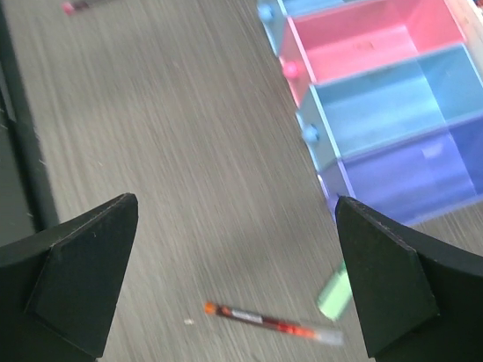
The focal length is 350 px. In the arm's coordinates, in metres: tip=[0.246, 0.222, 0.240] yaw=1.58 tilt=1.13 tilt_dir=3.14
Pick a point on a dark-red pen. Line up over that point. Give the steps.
Dark-red pen: pixel (271, 323)
Where the gripper would land: (231, 231)
Error right in the image: about 0.041 m
Error up in the image: about -0.090 m
Image right, in the arm's axes = (cos(yaw), sin(yaw)) = (cos(1.58), sin(1.58)) = (-0.009, 1.000)
Image up, in the arm's axes = (-sin(yaw), cos(yaw)) = (-1.000, -0.009)
Move = error right * image right + error up * image up = 0.041 * (-0.009, 1.000) + (-0.090) * (-1.000, -0.009) = (0.090, 0.042) m
Goal = tip + move = (0.246, 0.222) + (0.090, 0.042) = (0.336, 0.264) m
Length of the move = sqrt(0.090^2 + 0.042^2) = 0.099 m
Lined up to begin with (within 0.02 m)? 0.099 >= 0.02, so no
